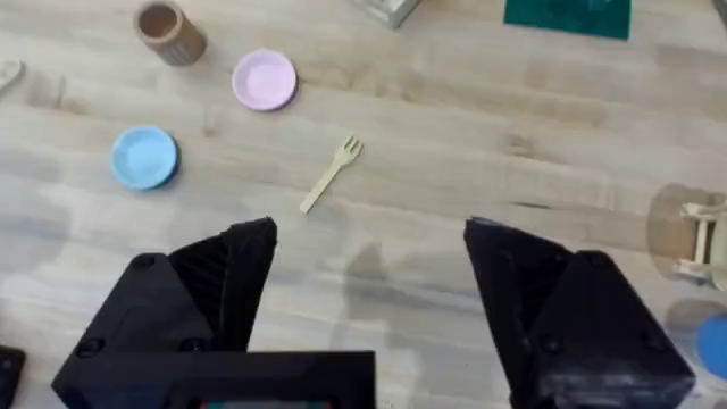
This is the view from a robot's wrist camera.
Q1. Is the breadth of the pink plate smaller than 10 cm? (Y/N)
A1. Y.

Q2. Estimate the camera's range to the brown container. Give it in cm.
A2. 47.7 cm.

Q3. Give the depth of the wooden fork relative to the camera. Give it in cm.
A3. 50.1 cm.

